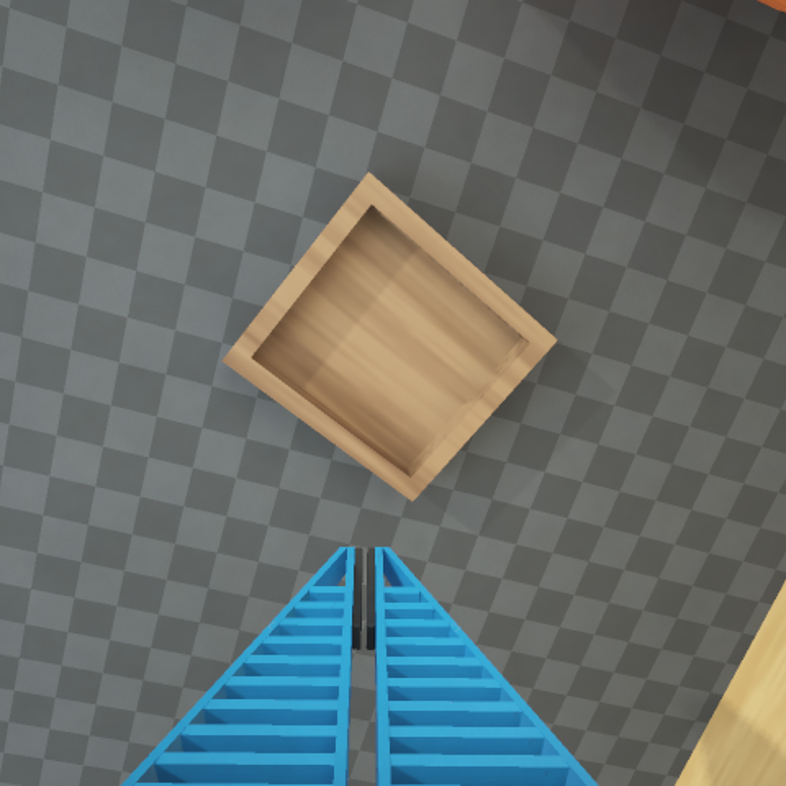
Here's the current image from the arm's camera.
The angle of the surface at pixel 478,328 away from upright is 90 deg.
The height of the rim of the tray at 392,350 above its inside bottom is 1 cm.
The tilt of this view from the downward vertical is 17 deg.
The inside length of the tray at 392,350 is 7 cm.
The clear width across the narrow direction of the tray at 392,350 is 6 cm.
